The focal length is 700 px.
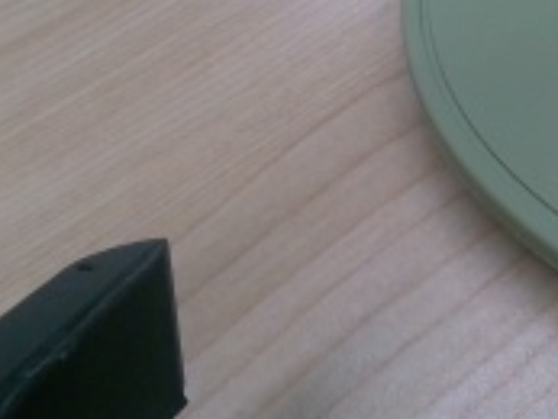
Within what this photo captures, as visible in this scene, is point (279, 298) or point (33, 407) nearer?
point (33, 407)

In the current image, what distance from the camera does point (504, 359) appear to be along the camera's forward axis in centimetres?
11.0

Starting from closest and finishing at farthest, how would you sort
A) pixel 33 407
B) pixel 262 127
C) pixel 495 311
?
pixel 33 407 < pixel 495 311 < pixel 262 127

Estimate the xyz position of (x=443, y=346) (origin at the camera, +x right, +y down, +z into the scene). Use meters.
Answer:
(0.028, 0.023, 0.115)

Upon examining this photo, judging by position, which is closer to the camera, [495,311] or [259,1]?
[495,311]

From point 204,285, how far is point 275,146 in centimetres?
3.3

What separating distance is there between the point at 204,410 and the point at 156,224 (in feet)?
0.133

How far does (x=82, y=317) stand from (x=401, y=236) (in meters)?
0.068

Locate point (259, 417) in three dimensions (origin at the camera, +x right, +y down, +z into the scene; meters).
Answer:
(-0.003, 0.034, 0.118)

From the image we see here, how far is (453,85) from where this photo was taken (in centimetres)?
12.6

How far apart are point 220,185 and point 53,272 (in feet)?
0.117

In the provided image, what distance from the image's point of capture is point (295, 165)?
143 mm

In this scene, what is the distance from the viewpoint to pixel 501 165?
0.116 m

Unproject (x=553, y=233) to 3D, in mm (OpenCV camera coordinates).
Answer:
(44, 4, 106)

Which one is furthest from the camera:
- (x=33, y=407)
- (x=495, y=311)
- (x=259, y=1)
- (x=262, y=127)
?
(x=259, y=1)

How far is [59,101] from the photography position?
0.172 metres

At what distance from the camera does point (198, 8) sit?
177 mm

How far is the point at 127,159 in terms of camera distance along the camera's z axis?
15.7 cm

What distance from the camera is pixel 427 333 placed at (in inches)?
4.59

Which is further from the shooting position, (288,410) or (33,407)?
(288,410)

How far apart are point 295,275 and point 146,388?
0.050 m

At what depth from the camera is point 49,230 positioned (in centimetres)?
15.2
